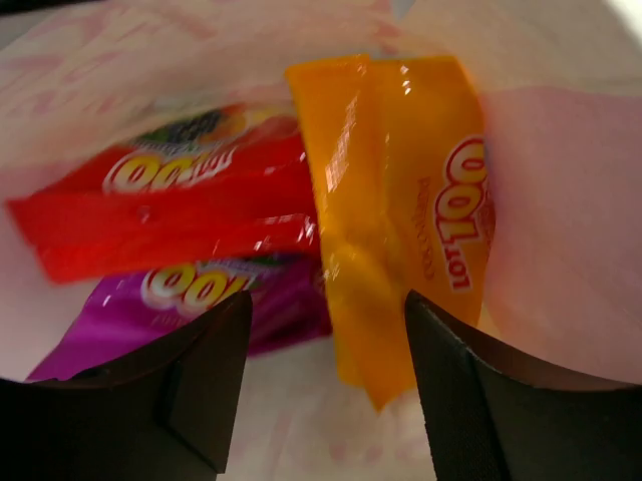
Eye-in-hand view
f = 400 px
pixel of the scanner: not visible
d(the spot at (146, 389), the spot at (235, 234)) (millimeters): 100
